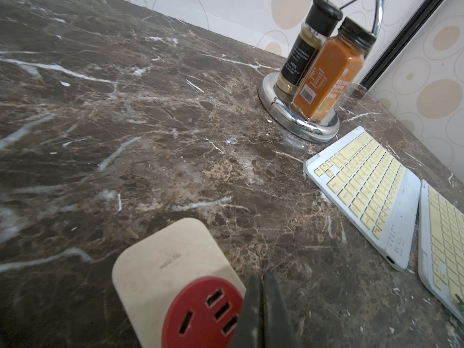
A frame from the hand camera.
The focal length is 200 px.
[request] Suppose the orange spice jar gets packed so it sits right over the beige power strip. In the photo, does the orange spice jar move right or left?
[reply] Left.
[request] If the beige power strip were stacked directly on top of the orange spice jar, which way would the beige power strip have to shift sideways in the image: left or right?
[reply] Right.
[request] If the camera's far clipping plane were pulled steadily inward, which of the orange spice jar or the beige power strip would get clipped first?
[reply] The orange spice jar.
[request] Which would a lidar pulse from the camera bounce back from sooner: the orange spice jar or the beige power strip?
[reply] The beige power strip.
